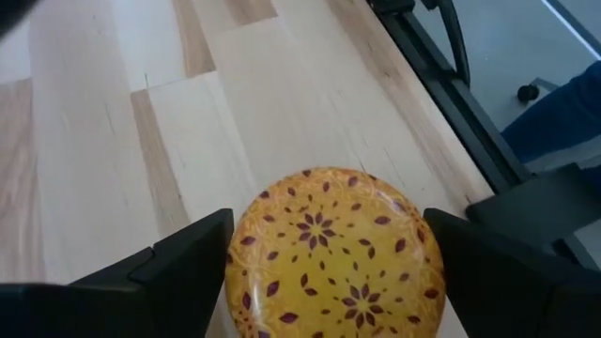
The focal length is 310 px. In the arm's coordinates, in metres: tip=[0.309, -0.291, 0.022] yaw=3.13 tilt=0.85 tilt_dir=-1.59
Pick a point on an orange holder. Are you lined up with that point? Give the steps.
Orange holder: at (333, 253)
Spot straight below the gripper: (330, 225)
Error right in the picture ≈ -0.001 m
Error up in the picture ≈ -0.015 m
Picture right, in the arm's axes = (cos(yaw), sin(yaw)) = (cos(3.13), sin(3.13)) = (-1.000, 0.012)
Picture up, in the arm's axes = (-sin(yaw), cos(yaw)) = (-0.012, -1.000)
Move = error right × picture right + error up × picture up = -0.001 × (-1.000, 0.012) + (-0.015) × (-0.012, -1.000) = (0.001, 0.015) m
Goal = tip + move = (0.309, -0.291) + (0.001, 0.015) = (0.310, -0.276) m
Length of the move = √(0.001² + 0.015²) = 0.015 m
Lined up (within 0.02 m)? 0.015 < 0.02, so yes
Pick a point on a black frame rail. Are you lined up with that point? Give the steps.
Black frame rail: at (441, 85)
Spot straight below the gripper: (330, 225)
Error right in the picture ≈ 0.066 m
Error up in the picture ≈ 0.084 m
Picture right, in the arm's axes = (cos(yaw), sin(yaw)) = (cos(3.13), sin(3.13)) = (-1.000, 0.012)
Picture up, in the arm's axes = (-sin(yaw), cos(yaw)) = (-0.012, -1.000)
Move = error right × picture right + error up × picture up = 0.066 × (-1.000, 0.012) + 0.084 × (-0.012, -1.000) = (-0.067, -0.083) m
Goal = tip + move = (0.309, -0.291) + (-0.067, -0.083) = (0.242, -0.374) m
Length of the move = √((-0.067)² + (-0.083)²) = 0.107 m
Lined up (within 0.02 m)? 0.107 ≥ 0.02, so no
